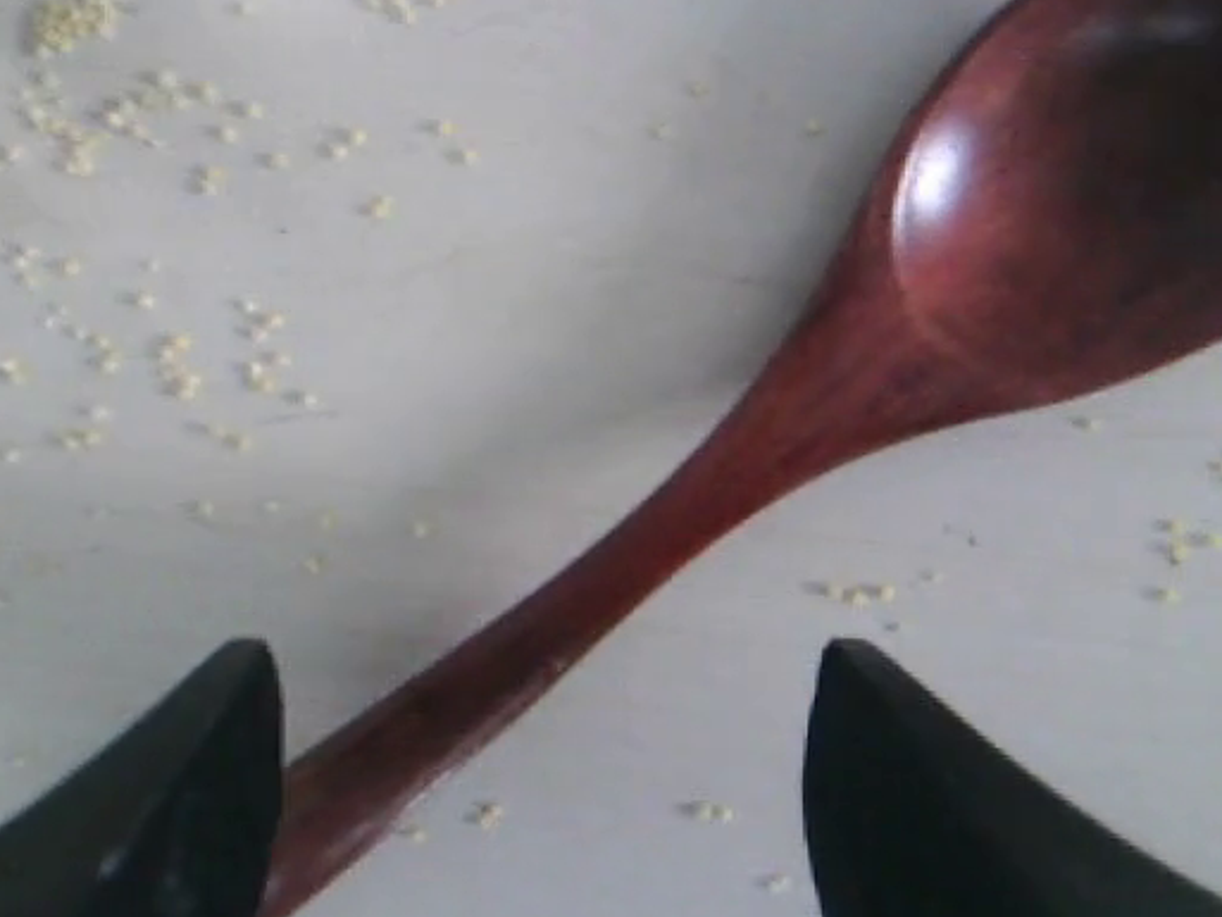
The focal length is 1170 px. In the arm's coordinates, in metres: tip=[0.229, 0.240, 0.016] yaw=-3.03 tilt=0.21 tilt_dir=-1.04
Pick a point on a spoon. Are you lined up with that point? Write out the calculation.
Spoon: pixel (1089, 206)
Spot straight below the gripper: (554, 675)
Offset right in the image: about 0.054 m
Offset up in the image: about 0.054 m
Image right, in the arm's axes = (cos(yaw), sin(yaw)) = (cos(-3.03), sin(-3.03)) = (-0.994, -0.111)
Image up, in the arm's axes = (-sin(yaw), cos(yaw)) = (0.111, -0.994)
Move = offset right * image right + offset up * image up = 0.054 * (-0.994, -0.111) + 0.054 * (0.111, -0.994) = (-0.048, -0.060) m
Goal = tip + move = (0.229, 0.240) + (-0.048, -0.060) = (0.181, 0.180) m
Length of the move = sqrt((-0.048)^2 + (-0.060)^2) = 0.077 m
Lined up (within 0.02 m)? 0.077 >= 0.02, so no
